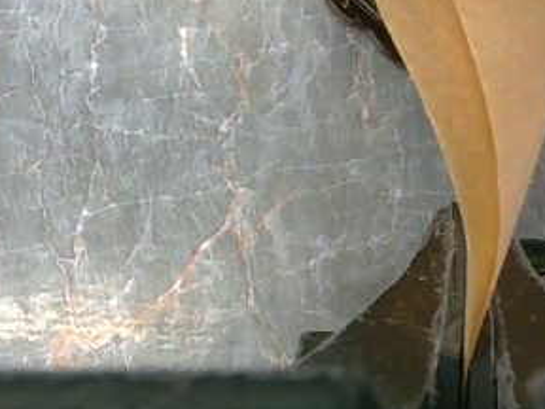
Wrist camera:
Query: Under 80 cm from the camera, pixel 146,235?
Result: yes
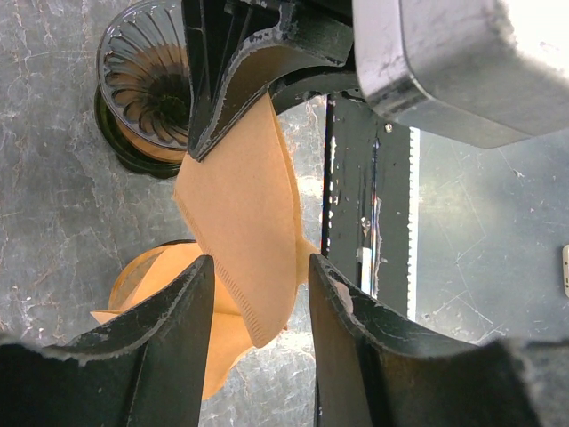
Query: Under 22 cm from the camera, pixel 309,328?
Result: no
